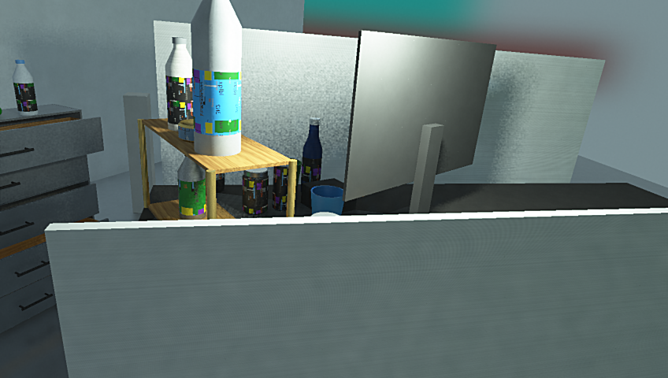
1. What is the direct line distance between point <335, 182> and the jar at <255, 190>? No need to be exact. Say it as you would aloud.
twenty-five centimetres
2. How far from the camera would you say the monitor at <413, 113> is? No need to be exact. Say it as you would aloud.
ninety-seven centimetres
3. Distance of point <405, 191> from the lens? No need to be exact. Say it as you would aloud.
one hundred forty centimetres
